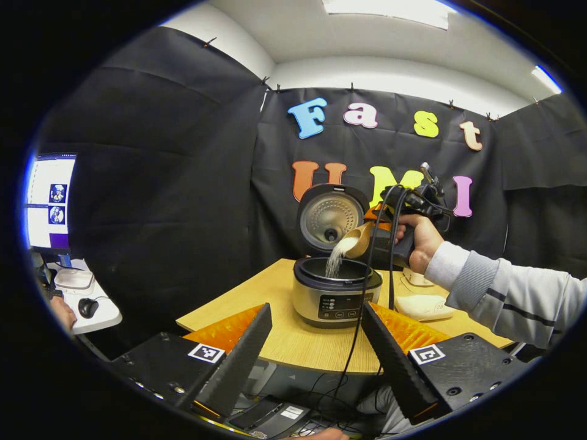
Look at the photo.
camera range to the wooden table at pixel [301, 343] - 0.343 m
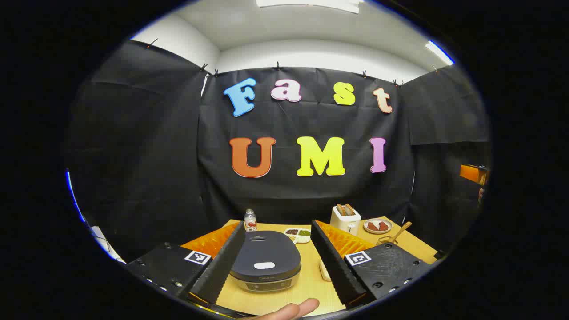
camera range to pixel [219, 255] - 0.069 m
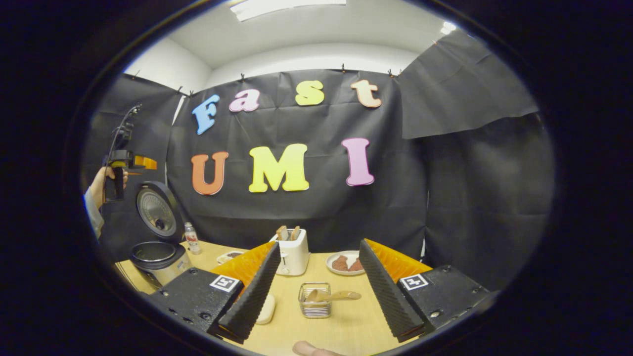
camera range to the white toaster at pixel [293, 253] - 0.506 m
